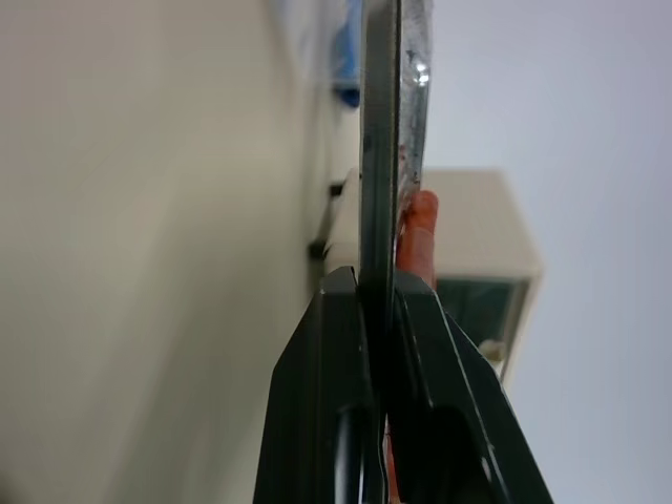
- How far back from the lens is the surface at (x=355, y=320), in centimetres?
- About 6.7 cm.
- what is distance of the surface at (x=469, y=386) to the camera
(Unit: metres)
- About 0.060 m.
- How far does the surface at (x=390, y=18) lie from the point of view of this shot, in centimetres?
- About 6.2 cm.
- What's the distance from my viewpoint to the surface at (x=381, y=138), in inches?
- About 2.6 in.
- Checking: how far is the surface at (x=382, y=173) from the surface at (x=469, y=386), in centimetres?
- About 3.5 cm.
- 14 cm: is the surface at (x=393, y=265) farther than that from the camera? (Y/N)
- N.
